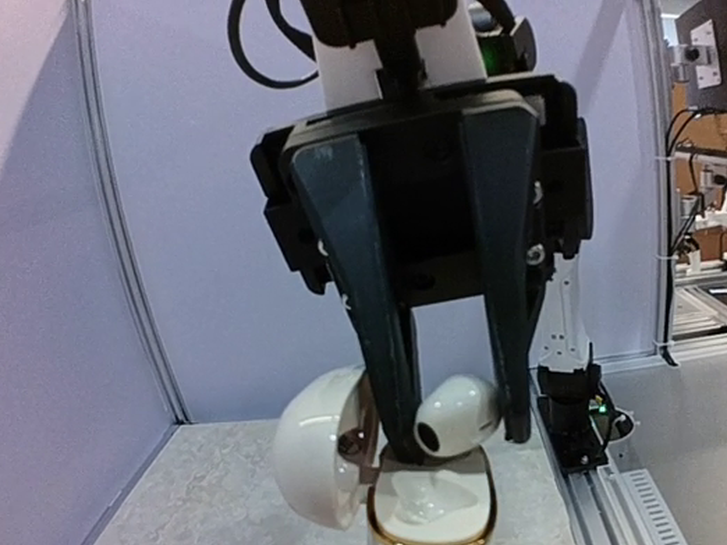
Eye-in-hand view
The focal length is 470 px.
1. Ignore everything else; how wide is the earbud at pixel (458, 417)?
1.8 centimeters
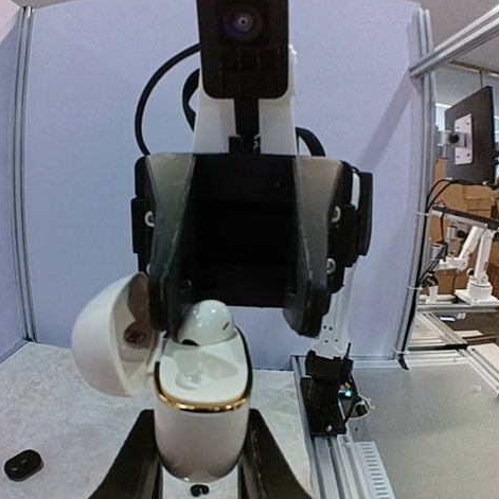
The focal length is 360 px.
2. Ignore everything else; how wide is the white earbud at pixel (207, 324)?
1.4 centimeters
